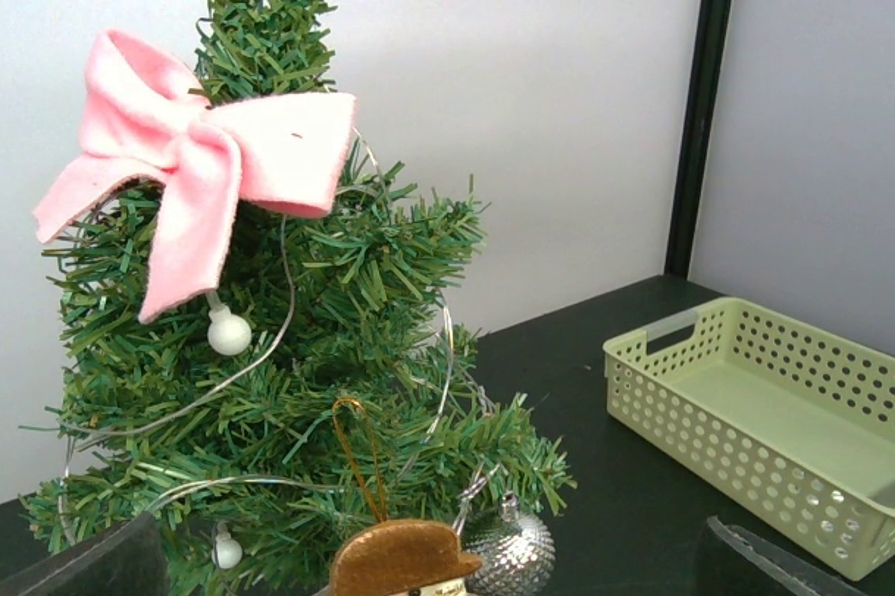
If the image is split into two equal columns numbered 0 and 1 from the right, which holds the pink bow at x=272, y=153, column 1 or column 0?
column 1
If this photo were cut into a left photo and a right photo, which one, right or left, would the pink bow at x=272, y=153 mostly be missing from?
right
